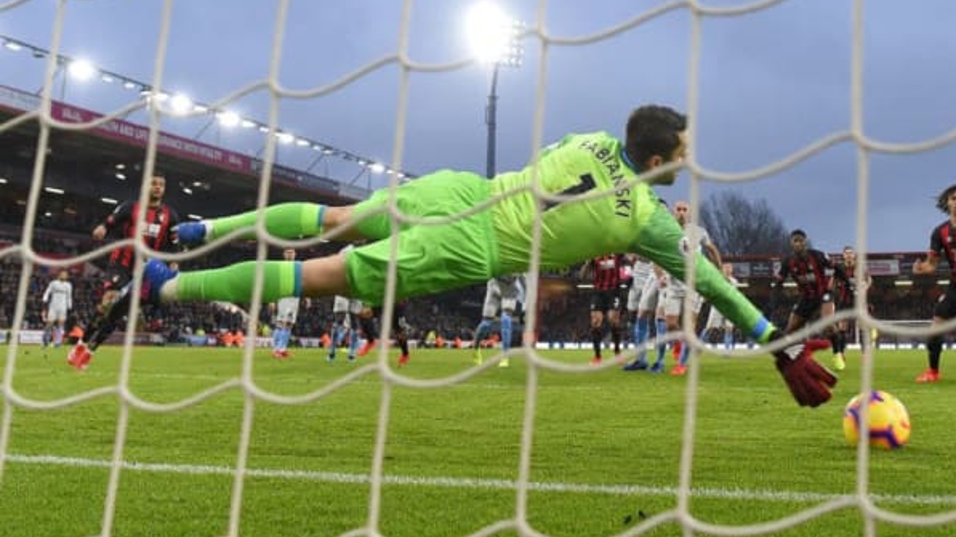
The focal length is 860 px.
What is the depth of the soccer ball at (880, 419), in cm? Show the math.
Edges: (841, 419), (910, 419)
Physical size ≈ 31.8 cm
Size in pixels = 910 − 841 = 69 px
Depth = focal length × physical size / size in pixels = 860 × 31.8 / 69 = 396.3 cm
